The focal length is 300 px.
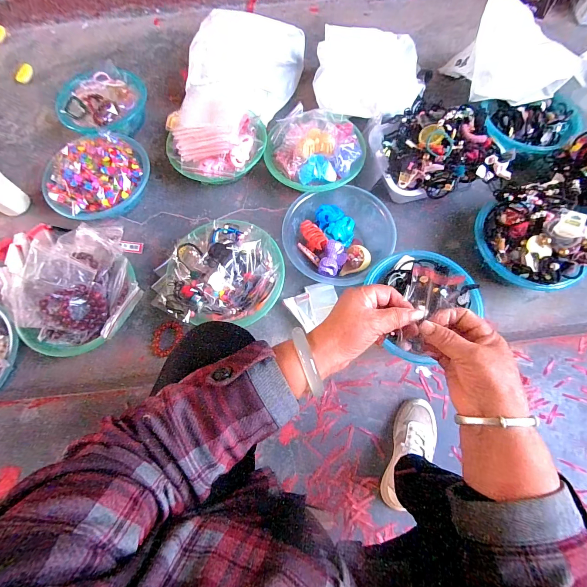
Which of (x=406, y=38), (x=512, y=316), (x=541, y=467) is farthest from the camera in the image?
(x=406, y=38)

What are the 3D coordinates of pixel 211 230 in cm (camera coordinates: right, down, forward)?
(-17.1, -13.1, 62.8)

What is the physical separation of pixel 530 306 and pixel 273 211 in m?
0.622

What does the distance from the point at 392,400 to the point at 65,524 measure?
0.715 meters

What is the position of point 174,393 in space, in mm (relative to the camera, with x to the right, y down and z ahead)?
(-118, 100, 299)

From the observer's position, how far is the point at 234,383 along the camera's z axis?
0.961 feet

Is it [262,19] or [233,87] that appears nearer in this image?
[233,87]

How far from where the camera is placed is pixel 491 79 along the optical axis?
73.9 cm

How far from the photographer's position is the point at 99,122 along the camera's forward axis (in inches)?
29.27

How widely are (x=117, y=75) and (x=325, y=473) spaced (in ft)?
3.845

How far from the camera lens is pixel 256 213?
2.435ft

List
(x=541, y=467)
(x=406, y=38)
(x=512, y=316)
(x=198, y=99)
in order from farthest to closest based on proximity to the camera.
(x=406, y=38), (x=198, y=99), (x=512, y=316), (x=541, y=467)

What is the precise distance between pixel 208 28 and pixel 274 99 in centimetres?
25.1

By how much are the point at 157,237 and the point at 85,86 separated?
45.6cm

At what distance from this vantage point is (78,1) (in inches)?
37.62

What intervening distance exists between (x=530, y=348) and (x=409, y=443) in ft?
1.459

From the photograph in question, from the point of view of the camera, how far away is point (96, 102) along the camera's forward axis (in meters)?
0.768

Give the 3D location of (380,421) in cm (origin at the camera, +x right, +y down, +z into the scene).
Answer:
(21.9, 32.2, 75.8)

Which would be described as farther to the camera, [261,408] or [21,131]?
[21,131]

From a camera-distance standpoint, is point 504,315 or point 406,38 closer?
point 504,315

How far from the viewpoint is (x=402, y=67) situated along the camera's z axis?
81.3cm

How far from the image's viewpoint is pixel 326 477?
2.354 ft

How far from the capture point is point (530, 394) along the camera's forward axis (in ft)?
2.562
